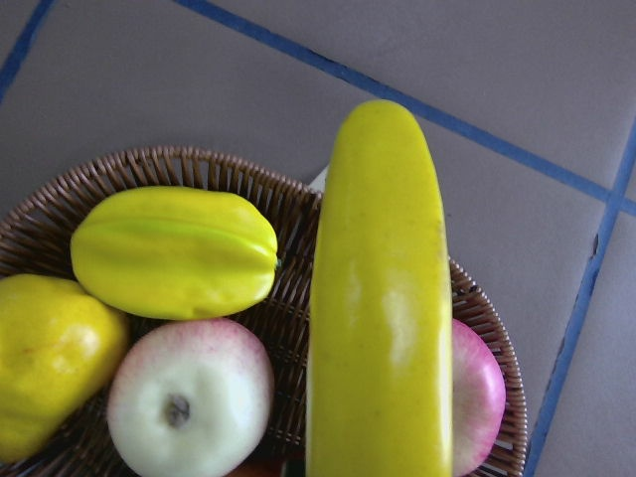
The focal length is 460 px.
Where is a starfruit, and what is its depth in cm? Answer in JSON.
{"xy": [166, 252], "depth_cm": 21.7}
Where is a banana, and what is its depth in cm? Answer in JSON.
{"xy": [381, 363], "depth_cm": 11.1}
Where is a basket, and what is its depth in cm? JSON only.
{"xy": [36, 231], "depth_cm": 24.3}
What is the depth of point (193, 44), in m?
0.300
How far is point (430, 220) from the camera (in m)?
0.128
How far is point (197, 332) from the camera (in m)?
0.212
